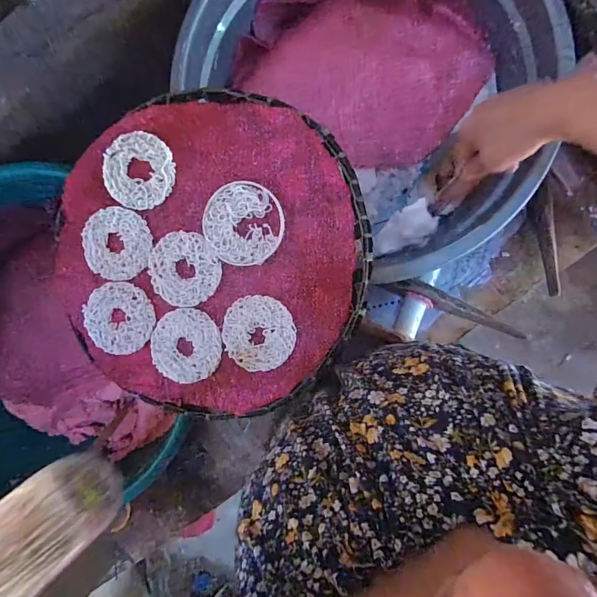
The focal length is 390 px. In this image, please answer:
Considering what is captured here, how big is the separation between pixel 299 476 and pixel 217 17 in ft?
1.625

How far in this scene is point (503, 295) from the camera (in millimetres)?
561

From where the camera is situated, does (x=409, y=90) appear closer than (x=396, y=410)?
No

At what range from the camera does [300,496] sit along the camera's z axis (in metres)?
0.292

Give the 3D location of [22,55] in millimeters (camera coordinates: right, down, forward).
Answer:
(-381, -335, 539)

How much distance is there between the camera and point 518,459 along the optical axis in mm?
216

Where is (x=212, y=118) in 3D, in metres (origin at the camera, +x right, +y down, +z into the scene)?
(-0.093, -0.195, 0.422)

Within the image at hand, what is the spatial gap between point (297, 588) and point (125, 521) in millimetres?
522

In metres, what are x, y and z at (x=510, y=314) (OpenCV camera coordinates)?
(0.713, 0.054, 1.316)

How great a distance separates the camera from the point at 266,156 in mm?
413

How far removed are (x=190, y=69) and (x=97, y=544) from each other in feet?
2.253

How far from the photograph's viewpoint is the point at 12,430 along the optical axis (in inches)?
24.55

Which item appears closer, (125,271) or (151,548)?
(125,271)

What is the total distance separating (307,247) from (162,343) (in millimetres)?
195

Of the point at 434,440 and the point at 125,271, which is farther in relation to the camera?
the point at 125,271

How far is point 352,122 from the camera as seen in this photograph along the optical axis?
493 millimetres

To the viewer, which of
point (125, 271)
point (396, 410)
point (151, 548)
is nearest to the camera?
point (396, 410)

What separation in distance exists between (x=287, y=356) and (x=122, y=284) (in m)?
0.206

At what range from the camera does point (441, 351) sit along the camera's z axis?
1.120ft

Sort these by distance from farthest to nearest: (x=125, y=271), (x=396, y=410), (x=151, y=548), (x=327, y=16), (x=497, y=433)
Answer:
(x=151, y=548) → (x=327, y=16) → (x=125, y=271) → (x=396, y=410) → (x=497, y=433)

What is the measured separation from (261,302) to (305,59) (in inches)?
12.61

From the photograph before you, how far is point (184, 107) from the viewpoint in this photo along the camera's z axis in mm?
425

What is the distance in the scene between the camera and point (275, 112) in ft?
1.323
